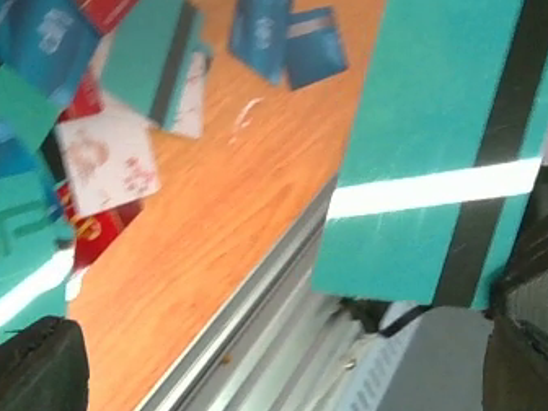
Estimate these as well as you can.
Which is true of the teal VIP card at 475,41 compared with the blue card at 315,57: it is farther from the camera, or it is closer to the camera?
closer
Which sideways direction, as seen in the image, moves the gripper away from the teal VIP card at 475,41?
left
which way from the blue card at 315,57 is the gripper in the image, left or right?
left
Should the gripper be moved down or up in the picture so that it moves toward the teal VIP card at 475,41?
up
